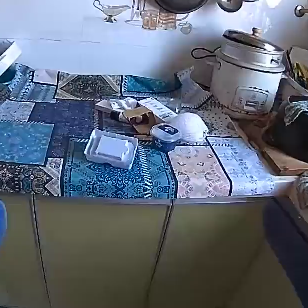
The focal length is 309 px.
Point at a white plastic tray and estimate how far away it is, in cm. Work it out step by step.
Pixel: (110, 150)
Endpoints: (86, 143), (136, 155)
Size in pixels = sqrt((136 - 86)^2 + (155 - 143)^2) = 51 px
True size ≈ 12.6 cm
Distance from the camera = focal length * true size / size in pixels = 309 * 12.6 / 51 = 76.3 cm
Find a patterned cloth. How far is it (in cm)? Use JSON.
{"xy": [14, 139], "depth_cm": 78.3}
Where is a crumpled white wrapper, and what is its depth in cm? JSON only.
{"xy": [190, 125], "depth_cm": 84.9}
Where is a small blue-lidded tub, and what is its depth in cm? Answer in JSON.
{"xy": [165, 135], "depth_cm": 82.7}
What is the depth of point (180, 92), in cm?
117.9
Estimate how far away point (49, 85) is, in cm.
114.8
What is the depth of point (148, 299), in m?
0.967
